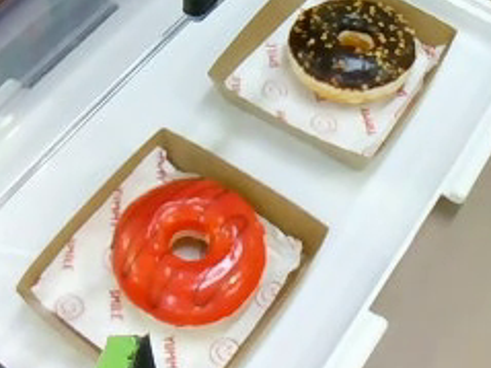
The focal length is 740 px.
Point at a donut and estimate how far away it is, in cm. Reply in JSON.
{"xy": [183, 290], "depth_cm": 40.6}
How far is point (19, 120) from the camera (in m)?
0.310
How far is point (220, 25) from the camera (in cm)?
57.0
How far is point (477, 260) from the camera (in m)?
0.478
